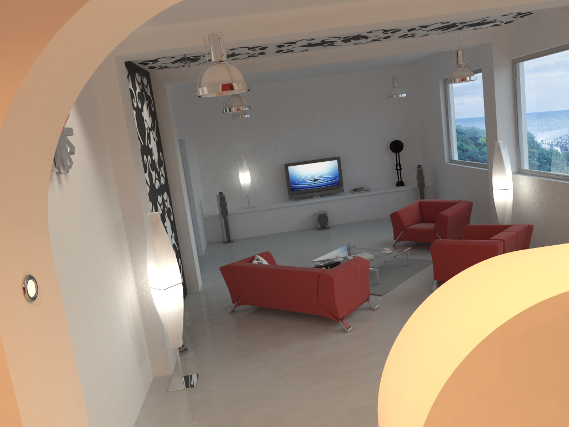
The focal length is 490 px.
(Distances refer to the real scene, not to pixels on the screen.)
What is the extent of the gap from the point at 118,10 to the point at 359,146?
10755mm

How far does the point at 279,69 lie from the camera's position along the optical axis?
754 centimetres

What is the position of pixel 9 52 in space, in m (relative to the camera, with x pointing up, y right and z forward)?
(0.48, -0.82, 1.47)

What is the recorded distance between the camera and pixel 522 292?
5.98 feet

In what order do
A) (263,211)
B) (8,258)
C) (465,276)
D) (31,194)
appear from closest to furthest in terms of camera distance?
(8,258)
(31,194)
(465,276)
(263,211)

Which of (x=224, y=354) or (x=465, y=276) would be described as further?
(x=224, y=354)

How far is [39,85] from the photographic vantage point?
161 cm

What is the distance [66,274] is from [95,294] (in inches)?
21.4

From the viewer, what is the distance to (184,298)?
302 inches

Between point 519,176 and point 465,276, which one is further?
point 519,176

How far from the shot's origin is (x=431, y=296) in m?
2.20

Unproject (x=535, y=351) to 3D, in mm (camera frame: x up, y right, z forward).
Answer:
(-489, 891, 1746)

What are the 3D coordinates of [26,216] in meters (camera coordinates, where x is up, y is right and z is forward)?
(-0.01, -0.97, 1.85)

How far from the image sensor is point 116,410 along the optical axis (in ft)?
13.2

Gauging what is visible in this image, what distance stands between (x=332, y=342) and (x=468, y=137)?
19.8 feet

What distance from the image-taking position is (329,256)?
796 cm

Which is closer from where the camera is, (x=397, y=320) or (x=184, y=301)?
(x=397, y=320)

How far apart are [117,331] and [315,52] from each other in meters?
5.13

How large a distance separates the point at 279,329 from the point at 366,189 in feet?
21.6

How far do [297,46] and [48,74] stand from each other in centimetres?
568

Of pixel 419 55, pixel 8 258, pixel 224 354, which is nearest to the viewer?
pixel 8 258

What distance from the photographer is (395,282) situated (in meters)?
7.19

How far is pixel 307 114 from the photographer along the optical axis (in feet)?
39.1
